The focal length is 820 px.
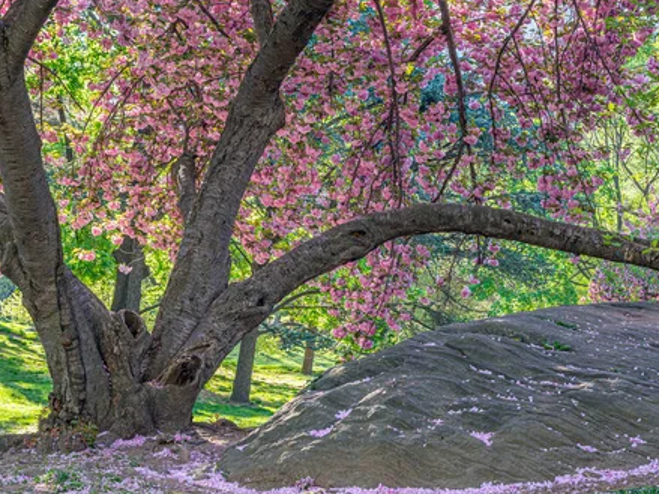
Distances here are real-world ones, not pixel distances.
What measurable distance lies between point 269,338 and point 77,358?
2658cm

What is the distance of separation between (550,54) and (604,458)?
588cm

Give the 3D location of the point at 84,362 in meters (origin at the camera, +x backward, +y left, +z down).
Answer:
(-10.16, 3.07, 1.45)

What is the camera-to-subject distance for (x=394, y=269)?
13320 millimetres

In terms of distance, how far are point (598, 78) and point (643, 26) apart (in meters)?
2.02

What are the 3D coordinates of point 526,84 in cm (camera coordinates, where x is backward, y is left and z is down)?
(-1257, -297, -245)

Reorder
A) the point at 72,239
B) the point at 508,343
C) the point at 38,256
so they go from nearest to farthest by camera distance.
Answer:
the point at 38,256 < the point at 508,343 < the point at 72,239

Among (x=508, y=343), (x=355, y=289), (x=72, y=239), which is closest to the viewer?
(x=508, y=343)

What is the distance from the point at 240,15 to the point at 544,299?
20.5 m

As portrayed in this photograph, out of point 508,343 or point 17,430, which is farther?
point 17,430

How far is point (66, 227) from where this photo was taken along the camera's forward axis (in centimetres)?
2273

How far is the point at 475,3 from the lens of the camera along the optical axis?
1121 centimetres

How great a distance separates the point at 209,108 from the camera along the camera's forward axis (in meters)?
12.9

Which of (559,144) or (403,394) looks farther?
(559,144)

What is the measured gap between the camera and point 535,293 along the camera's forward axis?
29.4 meters

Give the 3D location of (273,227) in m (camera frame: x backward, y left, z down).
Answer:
(-13.68, 0.93, -0.33)

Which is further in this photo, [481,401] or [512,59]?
[512,59]

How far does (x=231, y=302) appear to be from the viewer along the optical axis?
34.9ft

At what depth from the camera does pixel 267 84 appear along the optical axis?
10.4m

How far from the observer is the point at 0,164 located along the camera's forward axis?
8.99 meters

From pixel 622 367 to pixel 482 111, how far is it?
27.9 feet

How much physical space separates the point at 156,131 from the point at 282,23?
4.49m

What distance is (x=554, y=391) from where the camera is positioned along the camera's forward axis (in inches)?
401
